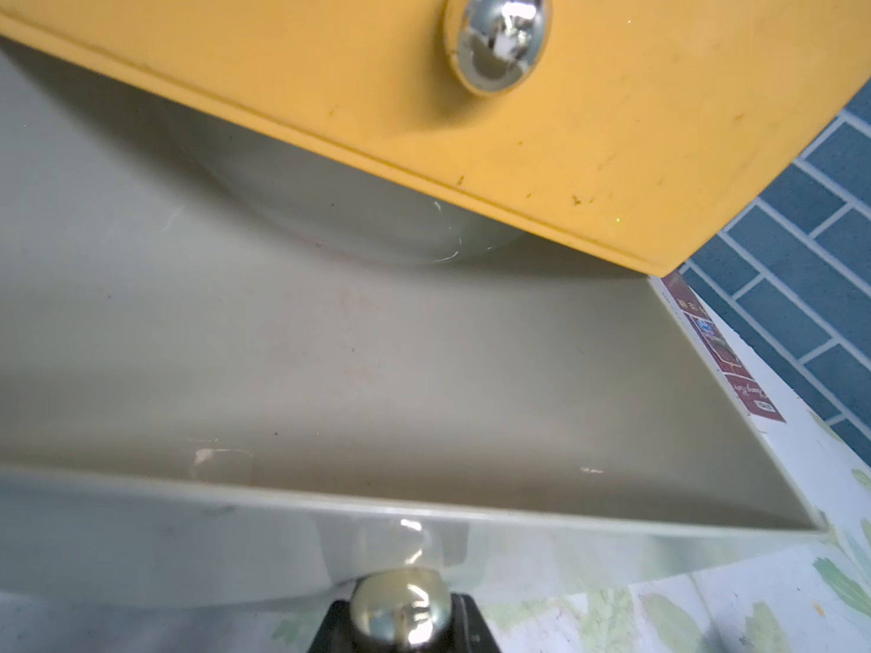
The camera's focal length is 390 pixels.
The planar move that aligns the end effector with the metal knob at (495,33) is 1.8 cm to the right and 11.0 cm up.
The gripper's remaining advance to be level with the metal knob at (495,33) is 3.7 cm.
